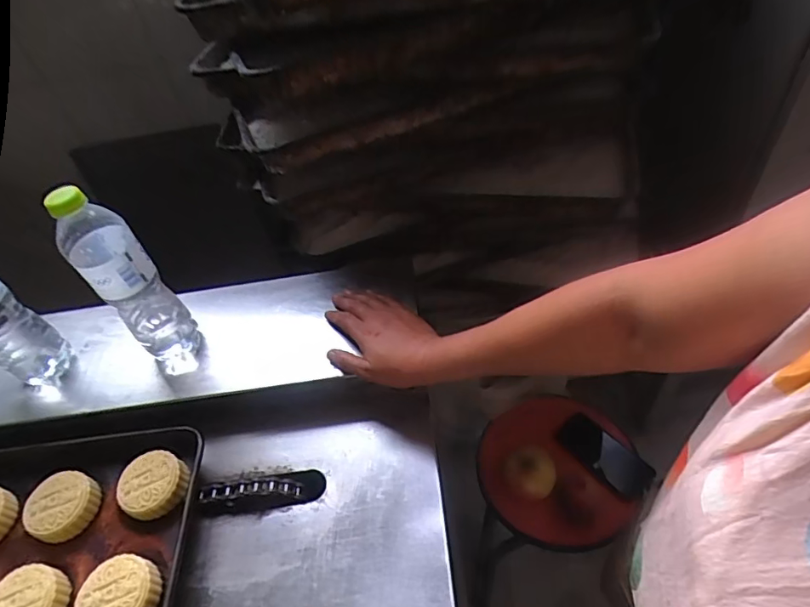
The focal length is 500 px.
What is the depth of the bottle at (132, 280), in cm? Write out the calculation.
Endpoints: (49, 191), (198, 364)
Actual span ≈ 24.4 cm
Apparent span = sqrt((198 - 49)^2 + (364 - 191)^2) = 228 px
Depth = focal length * actual span / apparent span = 500 * 24.4 / 228 = 53.5 cm
